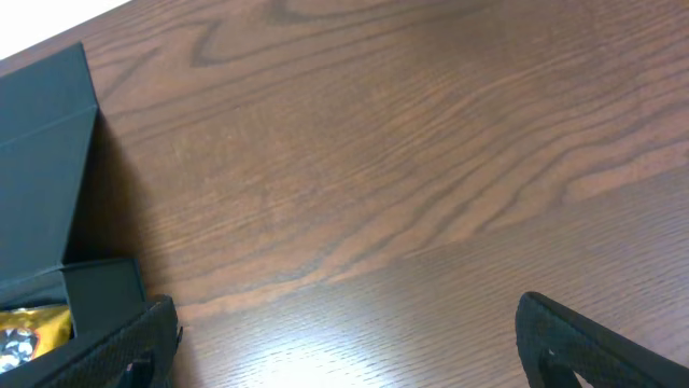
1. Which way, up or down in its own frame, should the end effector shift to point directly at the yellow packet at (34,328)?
You'd move down.
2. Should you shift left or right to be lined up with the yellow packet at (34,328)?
Left, judging by the image.
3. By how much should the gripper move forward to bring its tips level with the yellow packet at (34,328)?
Close to 6.9 inches.
